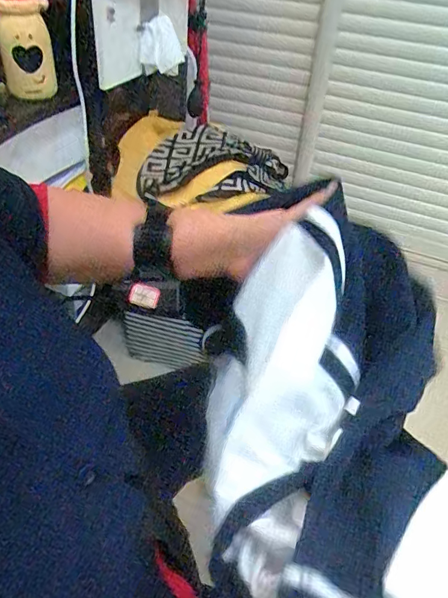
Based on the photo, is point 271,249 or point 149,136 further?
point 149,136

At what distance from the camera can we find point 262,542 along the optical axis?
312 millimetres

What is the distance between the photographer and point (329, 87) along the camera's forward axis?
4.186 ft

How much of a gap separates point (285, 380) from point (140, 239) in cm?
18.8

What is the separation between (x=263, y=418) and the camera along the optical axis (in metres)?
0.38

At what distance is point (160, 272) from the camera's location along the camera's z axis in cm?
44.3

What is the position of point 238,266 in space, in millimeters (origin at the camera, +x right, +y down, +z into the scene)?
(14, -31, 443)

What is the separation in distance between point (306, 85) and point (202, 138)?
48.5 centimetres

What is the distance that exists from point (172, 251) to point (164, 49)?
0.76 metres

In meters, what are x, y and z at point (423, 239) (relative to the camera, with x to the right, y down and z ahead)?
(0.617, -0.186, 1.430)

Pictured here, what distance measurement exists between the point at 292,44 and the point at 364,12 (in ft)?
0.69

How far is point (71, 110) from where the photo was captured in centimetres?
92.1

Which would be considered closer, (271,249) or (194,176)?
(271,249)

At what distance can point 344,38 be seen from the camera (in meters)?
1.15

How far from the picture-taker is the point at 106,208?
0.44 m

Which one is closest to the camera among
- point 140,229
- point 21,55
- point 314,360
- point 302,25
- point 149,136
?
point 314,360

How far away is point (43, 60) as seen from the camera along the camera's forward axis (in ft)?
2.81

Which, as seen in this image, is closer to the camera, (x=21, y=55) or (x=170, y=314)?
(x=170, y=314)

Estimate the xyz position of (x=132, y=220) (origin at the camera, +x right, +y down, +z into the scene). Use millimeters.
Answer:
(-86, -74, 435)

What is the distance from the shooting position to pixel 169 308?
45.7 centimetres

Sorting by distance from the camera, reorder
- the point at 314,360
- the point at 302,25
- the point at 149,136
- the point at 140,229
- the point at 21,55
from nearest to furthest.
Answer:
the point at 314,360 < the point at 140,229 < the point at 21,55 < the point at 149,136 < the point at 302,25

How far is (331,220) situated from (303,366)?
127 millimetres

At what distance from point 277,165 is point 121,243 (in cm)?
79.8
